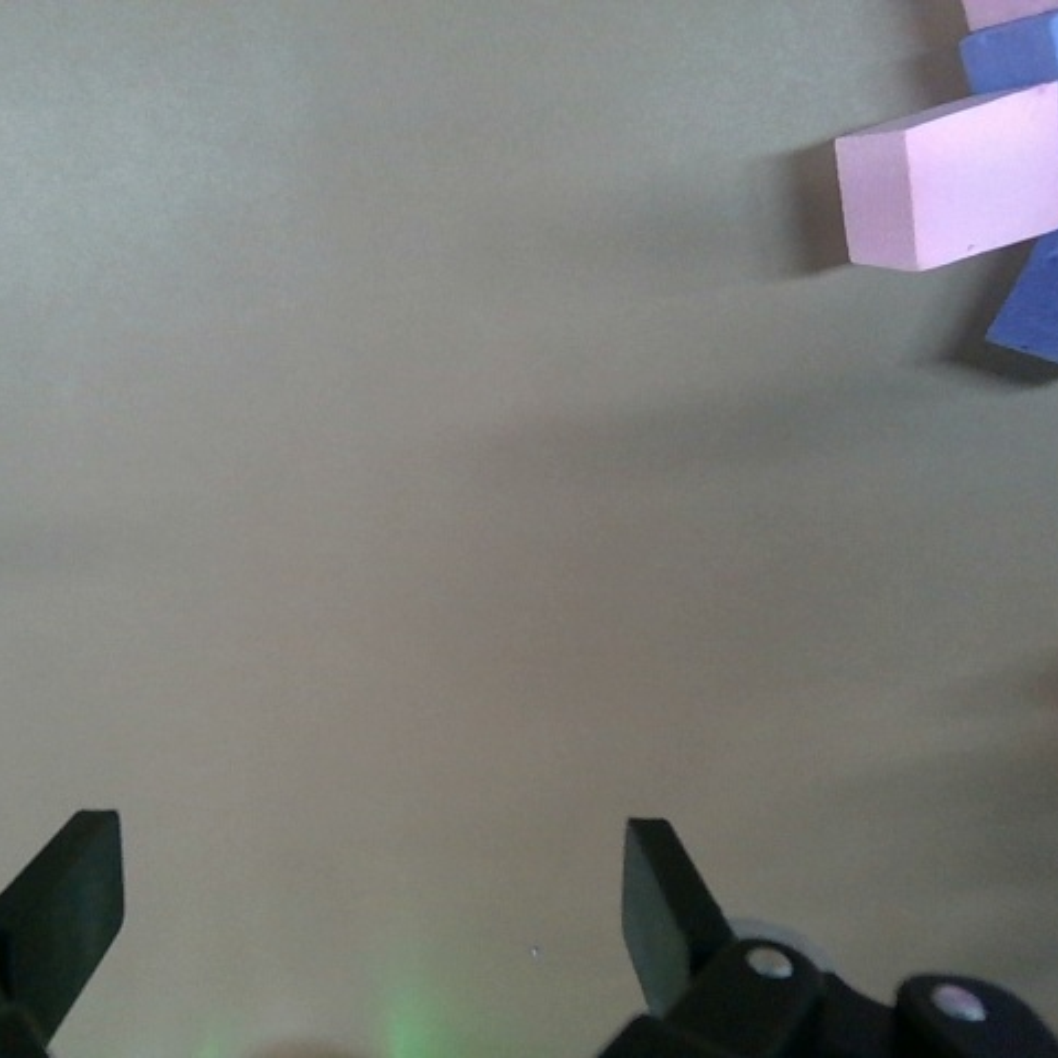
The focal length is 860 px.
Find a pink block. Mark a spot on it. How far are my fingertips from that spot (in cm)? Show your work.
Where the fingertips would meet: pixel (373, 862), depth ≈ 16.4 cm
Pink block: pixel (957, 181), depth ≈ 36.2 cm
Ahead = object depth − fingertip depth = 36.2 − 16.4 = 19.8 cm
Right of the fingertips ≈ 23.7 cm
Down from the fingertips ≈ -21.5 cm
Total distance = √(ahead² + right² + down²) = √(19.8² + 23.7² + (-21.5)²) = 37.6 cm
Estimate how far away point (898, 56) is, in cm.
39.6
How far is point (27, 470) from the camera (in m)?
0.46
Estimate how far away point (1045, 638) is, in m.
0.52
